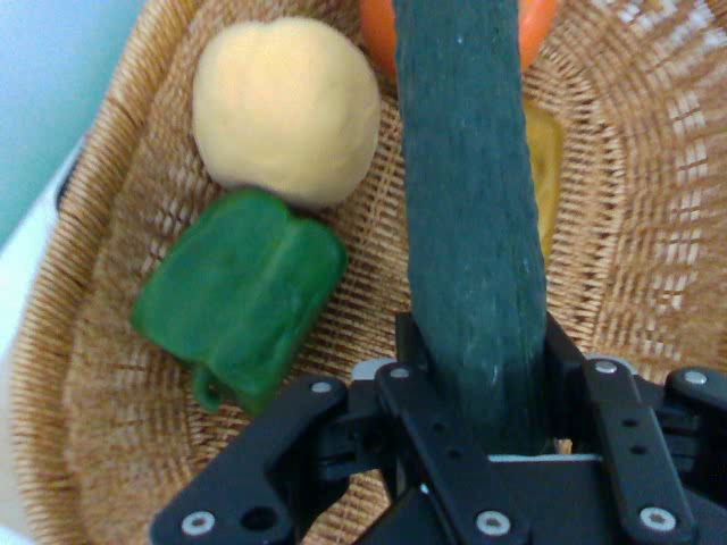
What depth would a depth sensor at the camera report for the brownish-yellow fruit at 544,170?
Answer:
About 27.5 centimetres.
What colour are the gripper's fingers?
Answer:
The gripper's fingers are black.
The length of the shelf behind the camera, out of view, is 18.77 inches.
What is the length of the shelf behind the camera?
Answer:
The shelf behind the camera is 18.77 inches long.
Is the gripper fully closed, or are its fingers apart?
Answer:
The gripper's fingers are apart, with the long vegetable between them.
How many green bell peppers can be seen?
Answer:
There is one green bell pepper.
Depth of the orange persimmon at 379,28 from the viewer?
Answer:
About 29.0 centimetres.
